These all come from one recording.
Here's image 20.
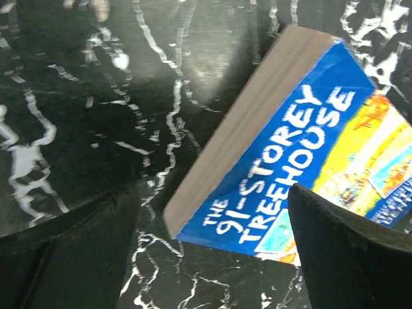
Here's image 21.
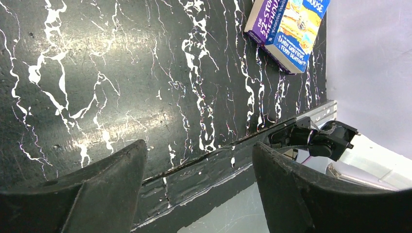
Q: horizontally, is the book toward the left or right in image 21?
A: Right
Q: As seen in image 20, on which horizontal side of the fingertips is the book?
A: Right
